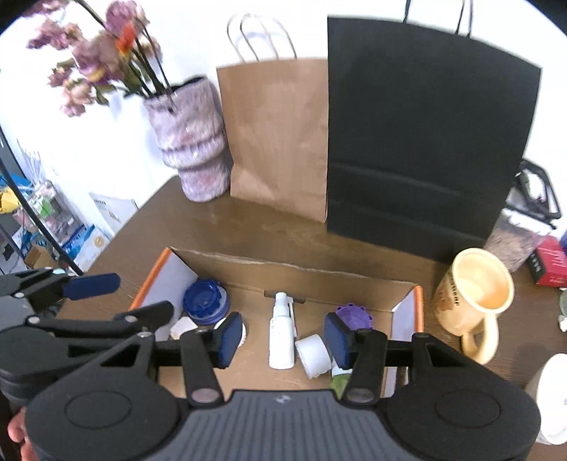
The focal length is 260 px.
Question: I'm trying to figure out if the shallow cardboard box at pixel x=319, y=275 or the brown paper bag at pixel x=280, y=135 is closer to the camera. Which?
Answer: shallow cardboard box

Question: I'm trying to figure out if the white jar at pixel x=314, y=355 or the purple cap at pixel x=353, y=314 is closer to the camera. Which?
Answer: white jar

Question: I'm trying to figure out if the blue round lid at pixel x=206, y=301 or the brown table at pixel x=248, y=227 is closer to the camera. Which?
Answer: blue round lid

